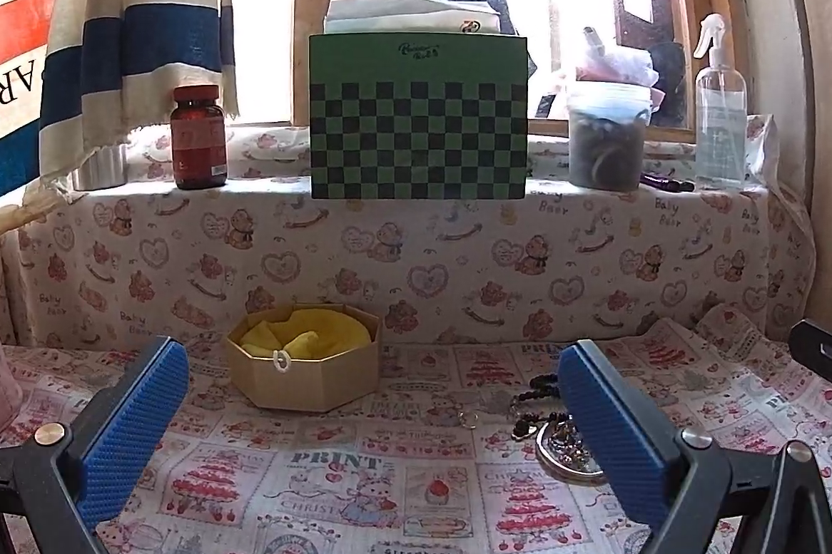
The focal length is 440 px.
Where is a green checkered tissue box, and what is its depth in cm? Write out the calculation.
Location: (419, 116)
Edges: (310, 115), (526, 115)
Size in the image = 526 - 310 = 216 px
True size ~ 17.0 cm
Depth = focal length * true size / size in the image = 440 * 17.0 / 216 = 34.6 cm
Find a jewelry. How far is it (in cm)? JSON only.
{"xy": [555, 426], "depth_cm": 25.4}
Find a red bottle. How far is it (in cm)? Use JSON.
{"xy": [198, 137], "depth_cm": 39.3}
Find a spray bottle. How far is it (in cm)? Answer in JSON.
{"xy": [719, 116], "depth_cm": 38.3}
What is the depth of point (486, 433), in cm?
25.7
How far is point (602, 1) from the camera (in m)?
0.725
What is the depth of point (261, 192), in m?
0.380
